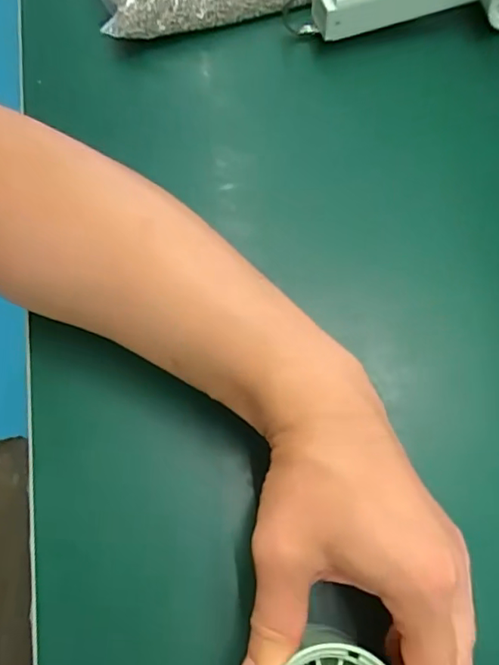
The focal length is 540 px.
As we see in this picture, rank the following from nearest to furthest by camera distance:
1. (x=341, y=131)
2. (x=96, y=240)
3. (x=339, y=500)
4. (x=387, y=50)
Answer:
(x=339, y=500)
(x=96, y=240)
(x=387, y=50)
(x=341, y=131)

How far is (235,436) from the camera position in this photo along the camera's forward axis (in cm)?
30.6

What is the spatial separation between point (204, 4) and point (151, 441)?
302 mm

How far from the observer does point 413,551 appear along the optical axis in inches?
7.88

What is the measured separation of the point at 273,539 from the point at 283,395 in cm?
6.1

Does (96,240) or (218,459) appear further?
(218,459)

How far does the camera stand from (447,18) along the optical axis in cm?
42.9

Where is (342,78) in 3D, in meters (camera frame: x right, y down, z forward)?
(0.066, -0.176, 0.428)

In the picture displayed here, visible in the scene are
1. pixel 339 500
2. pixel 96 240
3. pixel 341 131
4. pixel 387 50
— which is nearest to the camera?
pixel 339 500

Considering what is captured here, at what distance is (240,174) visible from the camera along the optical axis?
0.516 m

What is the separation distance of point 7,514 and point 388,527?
1.084ft

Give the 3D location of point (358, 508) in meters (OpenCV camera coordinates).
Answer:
(0.042, 0.073, 0.207)

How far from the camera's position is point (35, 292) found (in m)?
0.293

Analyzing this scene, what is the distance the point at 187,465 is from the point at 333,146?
290 millimetres

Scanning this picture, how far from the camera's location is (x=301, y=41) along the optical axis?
426 millimetres

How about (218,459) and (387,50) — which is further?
(387,50)

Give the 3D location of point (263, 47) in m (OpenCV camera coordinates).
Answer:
(0.008, -0.201, 0.434)

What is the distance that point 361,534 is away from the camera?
20.3 centimetres

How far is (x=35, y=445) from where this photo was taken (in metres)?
0.321

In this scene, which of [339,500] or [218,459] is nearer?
[339,500]

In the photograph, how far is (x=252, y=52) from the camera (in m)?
0.435

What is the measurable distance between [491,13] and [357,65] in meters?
0.095

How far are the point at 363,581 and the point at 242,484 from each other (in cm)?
11.1
